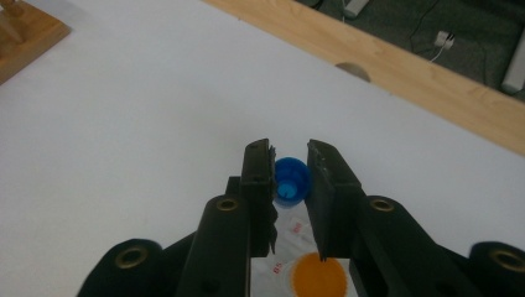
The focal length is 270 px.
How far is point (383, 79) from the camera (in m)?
0.326
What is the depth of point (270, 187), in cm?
7.7
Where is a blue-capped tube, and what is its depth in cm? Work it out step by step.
Location: (291, 182)
Opposite edges: (292, 157), (292, 203)
Size in the image = 203 - 157 = 46 px
Real size: about 1.5 cm
Depth = focal length * real size / size in the image = 270 * 1.5 / 46 = 8.8 cm
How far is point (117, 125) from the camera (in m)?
0.260
